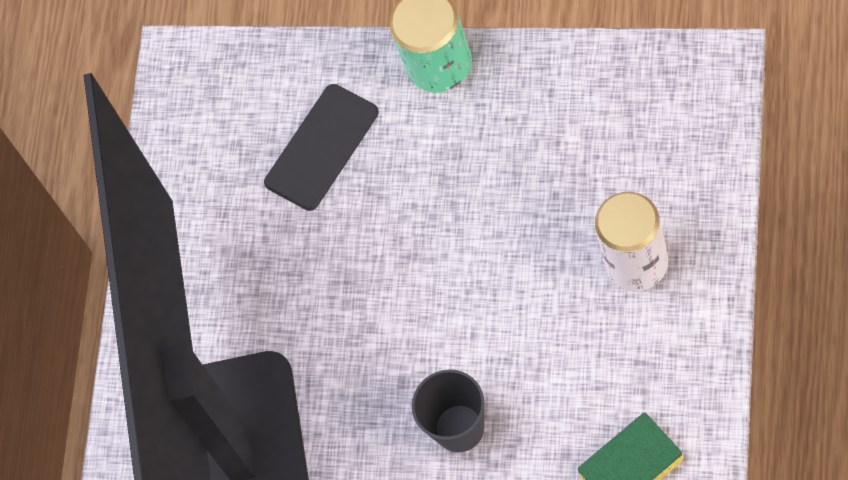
(1) Estimate depth: the sponge located at column 634, row 454. Use m. Roughly is fine.
Solution: approximately 2.8 metres
(2) What depth does the camera see the can located at column 631, row 241 at (m)? Roughly is fine.
Solution: approximately 2.7 metres
(3) Report the depth value at the spot at pixel column 23, row 230. Use m. Roughly is fine.
Solution: approximately 3.5 metres
(4) Give me the depth of the phone located at column 321, row 147. Use m. Roughly is fine.
Solution: approximately 3.0 metres
(5) Straight-line distance, the sponge located at column 634, row 454 to the can located at column 631, row 241 (m)? Roughly is fine.
Solution: approximately 0.2 metres
(6) dist the spot at pixel column 607, row 449 to the phone located at column 321, row 147 (m)? Roughly is fine.
Solution: approximately 0.5 metres
(7) What's the distance to the cup located at column 450, row 409 from the camera position (m)? Roughly is fine.
Solution: approximately 2.8 metres
(8) camera to the spot at pixel column 226, row 409 distance pls
Use m. Roughly is fine.
Solution: approximately 2.8 metres
